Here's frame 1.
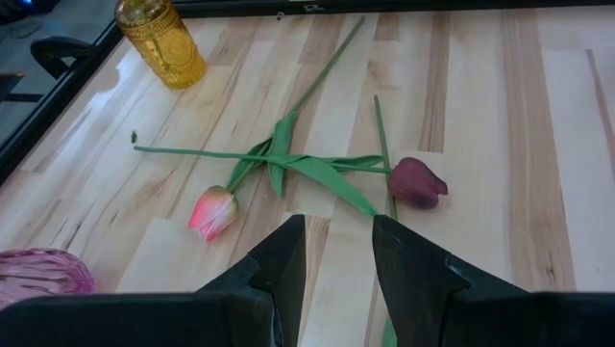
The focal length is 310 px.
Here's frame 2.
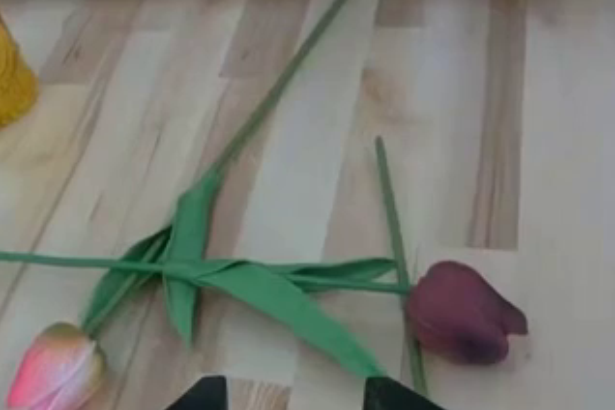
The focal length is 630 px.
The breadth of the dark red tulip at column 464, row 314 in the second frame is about 4.5 cm.
